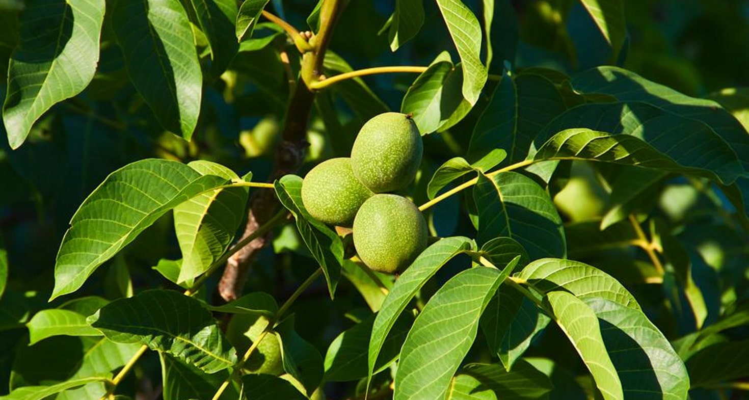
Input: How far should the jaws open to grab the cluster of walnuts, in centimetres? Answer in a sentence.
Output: I'd say 6 centimetres.
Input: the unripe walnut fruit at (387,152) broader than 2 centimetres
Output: yes
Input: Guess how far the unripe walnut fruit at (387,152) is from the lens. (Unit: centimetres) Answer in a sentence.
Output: Its depth is about 75 centimetres.
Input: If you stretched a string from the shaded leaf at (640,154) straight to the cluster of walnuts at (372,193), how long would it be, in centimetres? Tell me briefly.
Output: Roughly 16 centimetres in a straight line.
